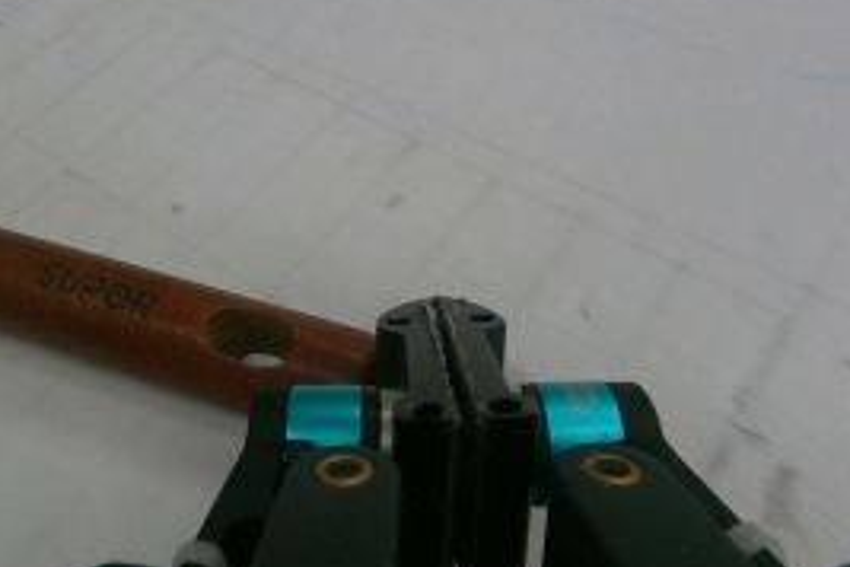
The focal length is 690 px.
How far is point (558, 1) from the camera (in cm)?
16.9
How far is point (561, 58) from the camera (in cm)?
15.8
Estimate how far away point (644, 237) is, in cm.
13.1
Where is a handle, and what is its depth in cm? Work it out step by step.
Location: (7, 278)
Opposite edges: (37, 341), (63, 246)
Size in the image = √((63 - 37)² + (341 - 246)²) = 98 px
True size ≈ 1.7 cm
Depth = focal length · true size / size in the image = 690 · 1.7 / 98 = 12.0 cm
